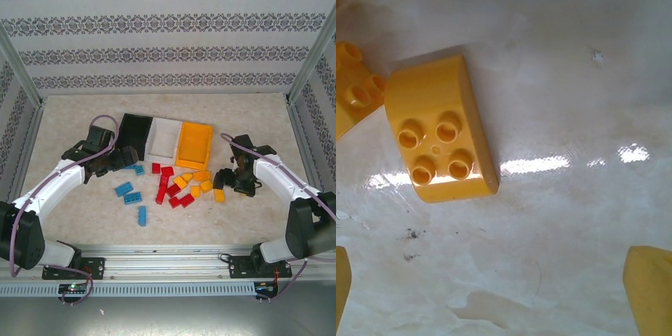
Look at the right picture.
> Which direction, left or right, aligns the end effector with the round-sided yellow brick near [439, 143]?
left
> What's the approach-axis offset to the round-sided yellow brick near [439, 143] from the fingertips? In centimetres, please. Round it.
about 5 centimetres
